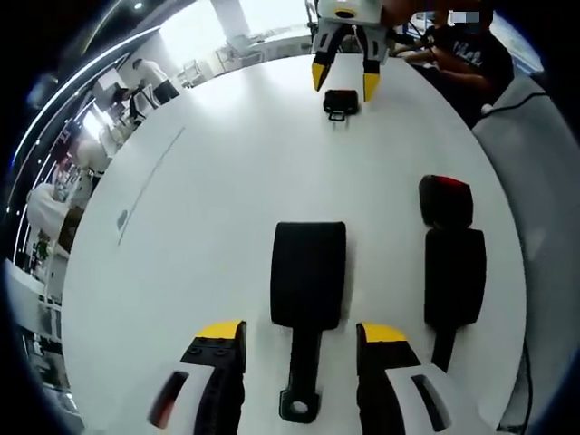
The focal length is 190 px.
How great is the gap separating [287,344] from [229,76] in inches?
27.64

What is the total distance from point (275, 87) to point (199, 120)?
0.546 ft

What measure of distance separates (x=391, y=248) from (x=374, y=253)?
0.048 feet

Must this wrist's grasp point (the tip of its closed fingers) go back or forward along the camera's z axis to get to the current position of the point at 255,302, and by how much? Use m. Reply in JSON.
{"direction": "forward", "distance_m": 0.024}

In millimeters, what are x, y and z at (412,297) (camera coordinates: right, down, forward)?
(85, 51, 121)

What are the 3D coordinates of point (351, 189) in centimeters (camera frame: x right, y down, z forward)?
(4.7, -3.8, 17.0)

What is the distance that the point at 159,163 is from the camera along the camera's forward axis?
26.2 centimetres

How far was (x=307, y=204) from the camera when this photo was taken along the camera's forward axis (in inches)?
6.69

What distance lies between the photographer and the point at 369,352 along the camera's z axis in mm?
70

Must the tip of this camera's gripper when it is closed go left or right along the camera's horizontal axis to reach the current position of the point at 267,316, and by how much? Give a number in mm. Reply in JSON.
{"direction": "left", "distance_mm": 28}

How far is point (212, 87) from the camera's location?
0.418m

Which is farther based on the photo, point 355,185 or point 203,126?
point 203,126

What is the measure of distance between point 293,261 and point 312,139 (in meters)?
0.158

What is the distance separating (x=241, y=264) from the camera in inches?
6.10

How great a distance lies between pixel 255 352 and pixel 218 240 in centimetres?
10.5

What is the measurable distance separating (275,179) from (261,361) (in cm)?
16.5

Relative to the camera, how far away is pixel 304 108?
247mm

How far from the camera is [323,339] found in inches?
4.73

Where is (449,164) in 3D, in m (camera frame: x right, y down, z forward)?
(0.176, -0.078, 0.166)

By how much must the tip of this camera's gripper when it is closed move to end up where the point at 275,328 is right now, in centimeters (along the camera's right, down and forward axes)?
(-2.1, 1.4, 1.3)

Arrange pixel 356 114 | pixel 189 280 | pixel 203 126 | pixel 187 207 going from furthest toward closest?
pixel 203 126, pixel 356 114, pixel 187 207, pixel 189 280

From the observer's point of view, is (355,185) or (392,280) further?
(355,185)

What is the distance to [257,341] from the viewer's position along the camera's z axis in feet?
0.411

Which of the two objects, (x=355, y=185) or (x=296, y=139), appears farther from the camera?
(x=296, y=139)

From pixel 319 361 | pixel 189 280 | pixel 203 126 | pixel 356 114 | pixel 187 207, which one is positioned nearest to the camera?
pixel 319 361

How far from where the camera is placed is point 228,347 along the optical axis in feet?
0.236

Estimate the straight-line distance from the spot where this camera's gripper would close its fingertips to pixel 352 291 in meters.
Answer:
0.041
